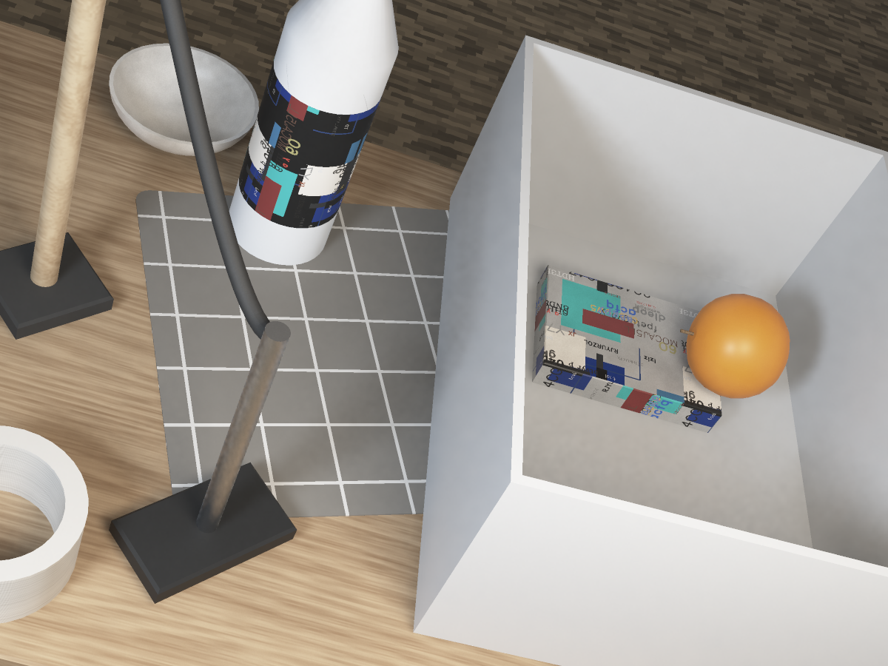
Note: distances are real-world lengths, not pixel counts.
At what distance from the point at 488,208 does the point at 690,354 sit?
18.8 centimetres

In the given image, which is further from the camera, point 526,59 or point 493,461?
point 526,59

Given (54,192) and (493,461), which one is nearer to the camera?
(493,461)

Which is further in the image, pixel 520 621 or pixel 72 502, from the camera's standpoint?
pixel 520 621

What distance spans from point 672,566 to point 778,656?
0.121 metres

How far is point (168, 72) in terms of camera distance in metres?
1.062

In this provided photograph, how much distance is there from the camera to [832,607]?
779 mm

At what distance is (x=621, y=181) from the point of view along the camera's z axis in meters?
1.066

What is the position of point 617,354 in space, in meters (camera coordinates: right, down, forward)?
(0.130, 0.016, 1.005)

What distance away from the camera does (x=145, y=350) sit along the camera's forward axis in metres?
0.902

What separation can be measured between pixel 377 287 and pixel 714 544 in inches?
14.40

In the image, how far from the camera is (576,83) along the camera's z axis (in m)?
0.998

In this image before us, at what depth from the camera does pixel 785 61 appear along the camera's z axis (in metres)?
2.997

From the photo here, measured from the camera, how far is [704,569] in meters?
0.758

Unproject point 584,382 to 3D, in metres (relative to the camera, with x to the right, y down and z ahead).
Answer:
(0.103, 0.036, 0.987)

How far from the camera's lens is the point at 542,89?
1005 mm

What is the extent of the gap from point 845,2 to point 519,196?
2673mm

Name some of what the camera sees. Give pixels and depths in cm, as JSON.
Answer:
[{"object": "bowl", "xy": [161, 103], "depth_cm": 105.4}]
